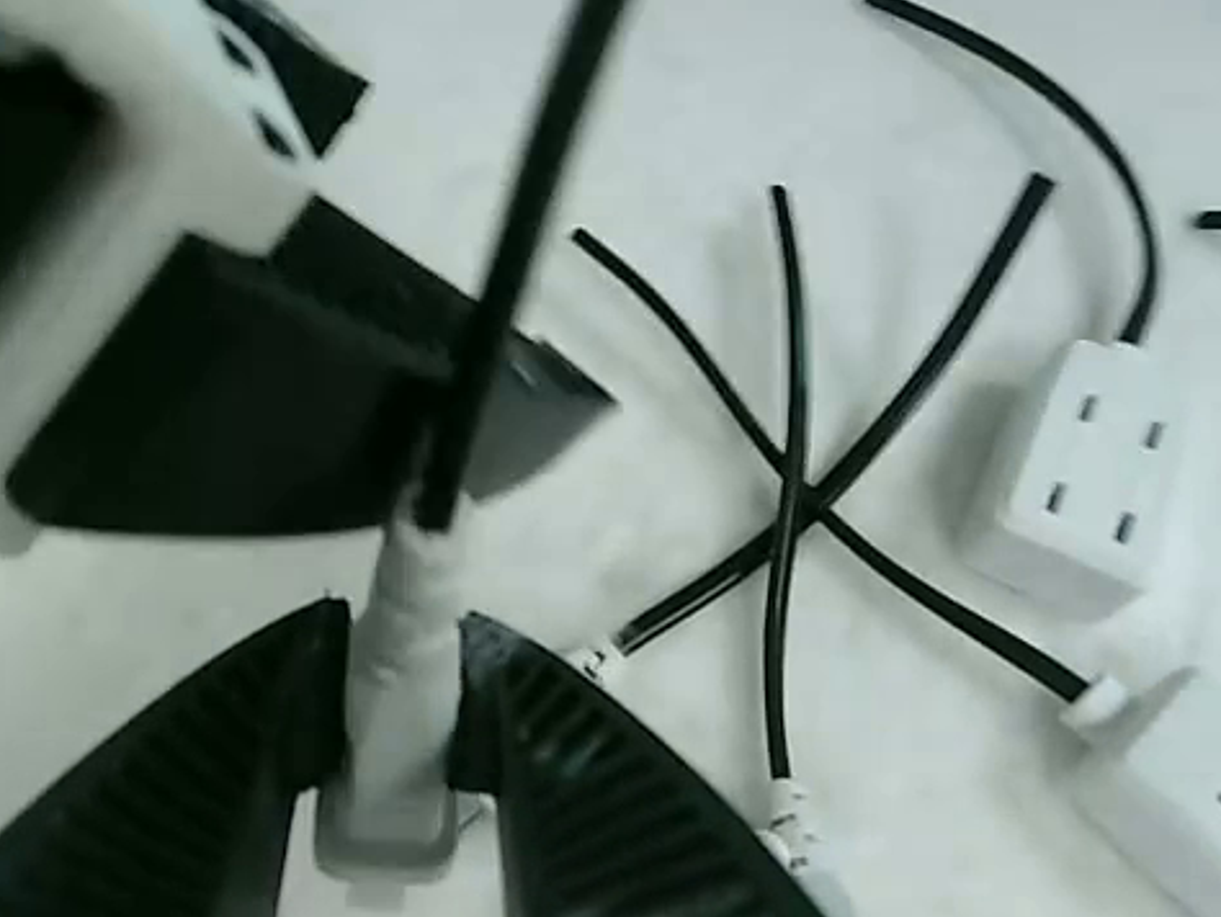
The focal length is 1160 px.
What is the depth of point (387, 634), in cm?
11.6
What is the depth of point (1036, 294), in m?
0.25
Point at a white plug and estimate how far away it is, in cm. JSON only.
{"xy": [1072, 508], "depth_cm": 20.7}
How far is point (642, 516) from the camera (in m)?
0.23
